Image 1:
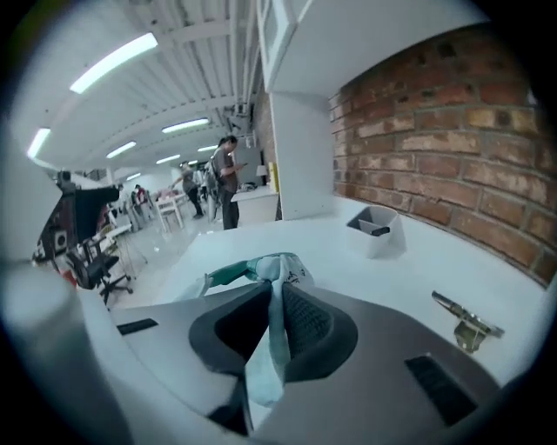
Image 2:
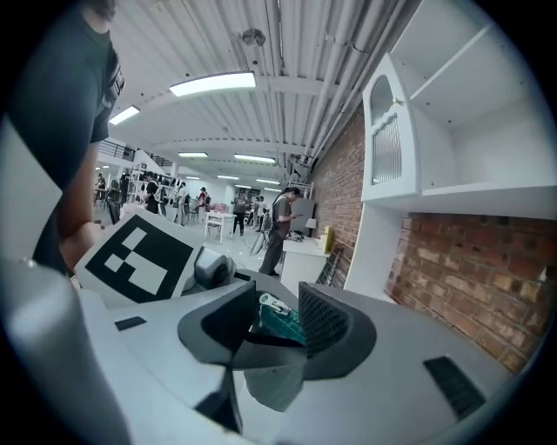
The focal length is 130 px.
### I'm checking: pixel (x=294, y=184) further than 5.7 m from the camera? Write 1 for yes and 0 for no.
0

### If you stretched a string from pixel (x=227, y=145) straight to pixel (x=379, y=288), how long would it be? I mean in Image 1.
Looks like 1.96 m.

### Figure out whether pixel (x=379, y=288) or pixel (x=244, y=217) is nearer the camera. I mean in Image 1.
Going with pixel (x=379, y=288).

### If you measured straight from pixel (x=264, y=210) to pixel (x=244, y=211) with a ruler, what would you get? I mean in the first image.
Around 0.22 m.

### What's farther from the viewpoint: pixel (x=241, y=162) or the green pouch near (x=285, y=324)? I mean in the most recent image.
Looks like pixel (x=241, y=162).

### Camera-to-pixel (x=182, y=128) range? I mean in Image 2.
Roughly 2.50 m from the viewpoint.

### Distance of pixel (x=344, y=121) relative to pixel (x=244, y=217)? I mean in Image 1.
1.23 m or so.

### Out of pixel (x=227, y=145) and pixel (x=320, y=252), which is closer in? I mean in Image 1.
pixel (x=320, y=252)

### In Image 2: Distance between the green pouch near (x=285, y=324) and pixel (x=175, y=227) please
Estimated: 0.12 m.

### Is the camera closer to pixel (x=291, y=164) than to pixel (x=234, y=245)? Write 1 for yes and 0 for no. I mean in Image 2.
0

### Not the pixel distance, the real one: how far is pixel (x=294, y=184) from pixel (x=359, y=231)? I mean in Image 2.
The distance is about 2.96 m.

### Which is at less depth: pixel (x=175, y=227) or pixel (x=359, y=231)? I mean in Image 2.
Pixel (x=175, y=227) is closest.

